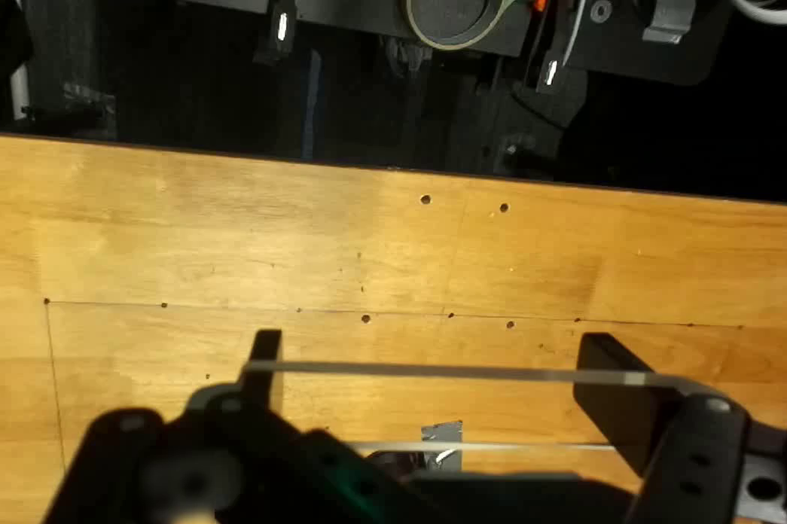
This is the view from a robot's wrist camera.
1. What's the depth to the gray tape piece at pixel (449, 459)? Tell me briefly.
Depth: 64.3 centimeters.
